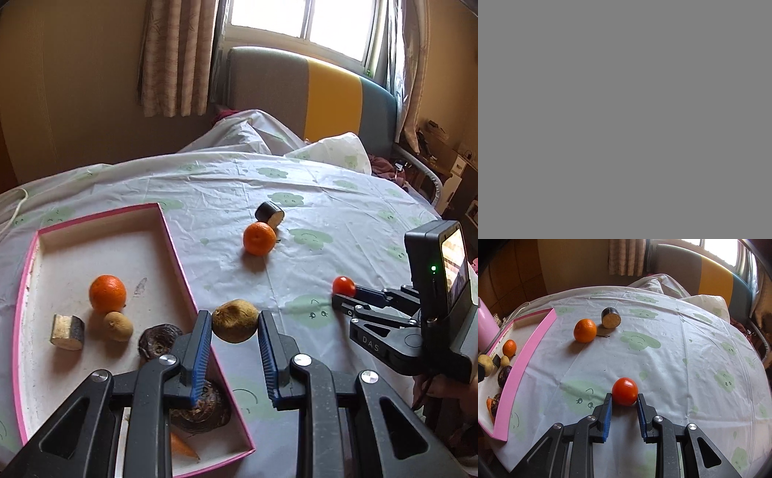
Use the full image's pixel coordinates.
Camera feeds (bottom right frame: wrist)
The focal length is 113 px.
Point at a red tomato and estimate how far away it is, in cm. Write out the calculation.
Location: (624, 391)
Edge pixels: (625, 377), (625, 406)
Apparent size = 406 - 377 = 29 px
Physical size ≈ 3.1 cm
Depth = focal length · physical size / apparent size = 113 · 3.1 / 29 = 12.1 cm
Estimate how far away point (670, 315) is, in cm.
24.1
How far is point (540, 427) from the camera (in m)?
0.10
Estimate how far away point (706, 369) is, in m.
0.15
